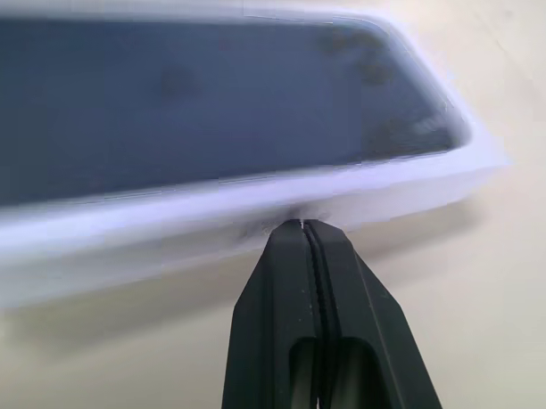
camera range to the spot at pixel 359,271: 2.8 in
nearer item, the spot at pixel 363,23 vs the spot at pixel 114,247: The spot at pixel 114,247
farther of the spot at pixel 132,235 and the spot at pixel 373,39: The spot at pixel 373,39
the spot at pixel 332,197 camera depth: 3.7 in
depth at the spot at pixel 62,359: 3.6 in
